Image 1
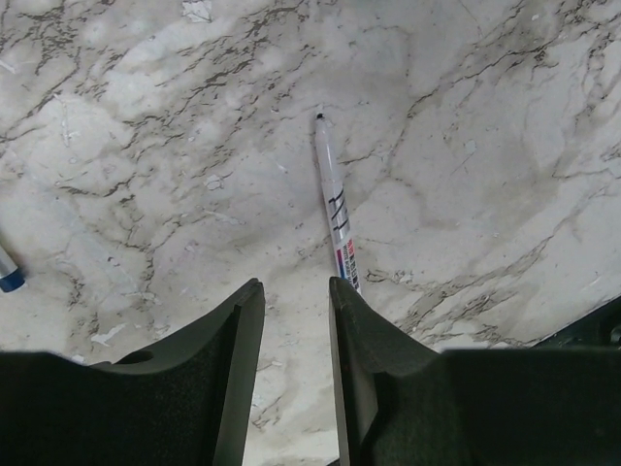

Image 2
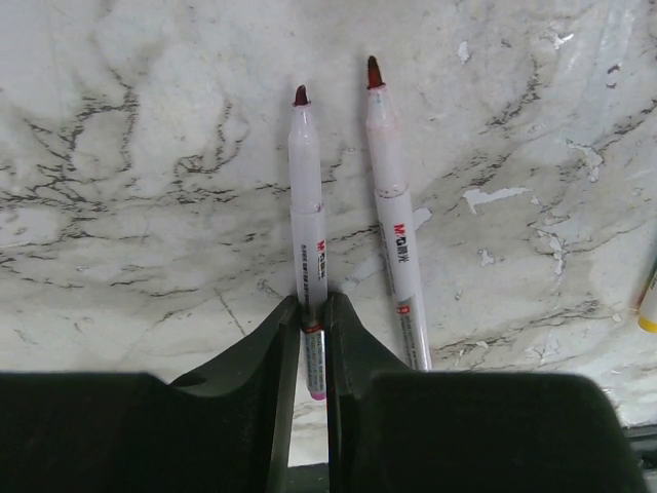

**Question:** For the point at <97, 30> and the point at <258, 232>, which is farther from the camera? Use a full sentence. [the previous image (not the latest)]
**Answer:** Of the point at <97, 30> and the point at <258, 232>, the more distant from the viewpoint is the point at <258, 232>.

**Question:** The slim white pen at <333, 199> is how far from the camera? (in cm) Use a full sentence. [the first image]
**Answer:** Measured from the camera, the slim white pen at <333, 199> is 18.1 centimeters away.

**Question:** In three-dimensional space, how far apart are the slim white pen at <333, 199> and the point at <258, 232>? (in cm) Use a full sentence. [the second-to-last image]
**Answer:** The distance separating the slim white pen at <333, 199> and the point at <258, 232> is roughly 4.0 centimeters.

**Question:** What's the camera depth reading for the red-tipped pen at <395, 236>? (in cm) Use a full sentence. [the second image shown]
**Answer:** Looking through the camera, the red-tipped pen at <395, 236> is about 12.4 centimeters away.

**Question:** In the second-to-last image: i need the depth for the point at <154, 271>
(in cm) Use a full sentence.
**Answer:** The point at <154, 271> lies at roughly 18.4 centimeters from the camera.

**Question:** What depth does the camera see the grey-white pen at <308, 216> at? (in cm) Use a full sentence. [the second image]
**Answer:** The z-distance from the camera to the grey-white pen at <308, 216> is 11.7 centimeters.

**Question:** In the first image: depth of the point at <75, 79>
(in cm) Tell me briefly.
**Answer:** The point at <75, 79> is at a depth of 14.6 centimeters.

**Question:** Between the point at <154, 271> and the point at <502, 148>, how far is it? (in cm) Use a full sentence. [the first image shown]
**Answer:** In the real scene, the point at <502, 148> and the point at <154, 271> are separated by 18.8 centimeters, point to point.

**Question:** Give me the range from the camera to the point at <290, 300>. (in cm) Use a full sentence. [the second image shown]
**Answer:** The distance between the lens and the point at <290, 300> is 13.4 centimeters.

